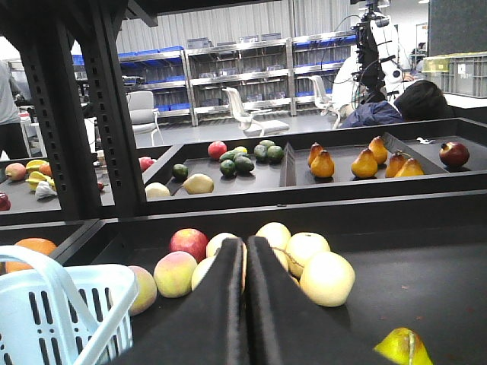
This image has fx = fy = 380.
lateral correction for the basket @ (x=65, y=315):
left
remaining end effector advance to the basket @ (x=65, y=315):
156 mm
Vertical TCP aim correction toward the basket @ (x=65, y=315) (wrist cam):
down
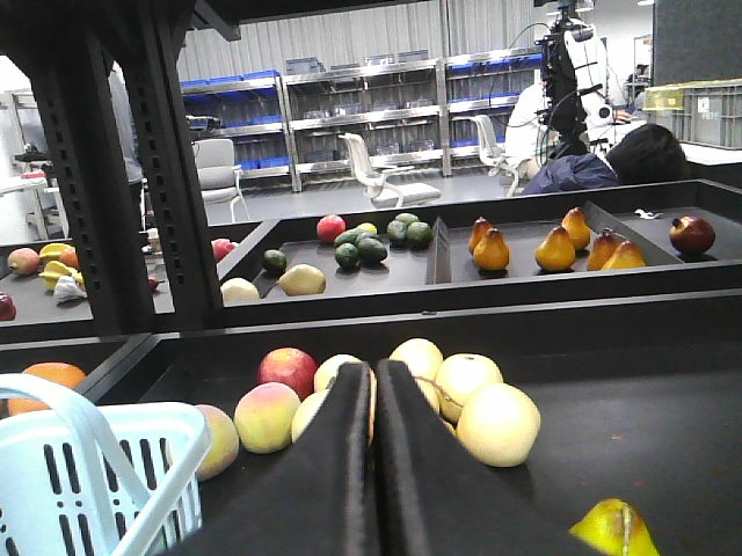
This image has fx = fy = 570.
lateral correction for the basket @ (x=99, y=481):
left
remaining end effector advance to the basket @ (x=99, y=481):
143 mm
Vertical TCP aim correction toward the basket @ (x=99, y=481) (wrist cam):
down
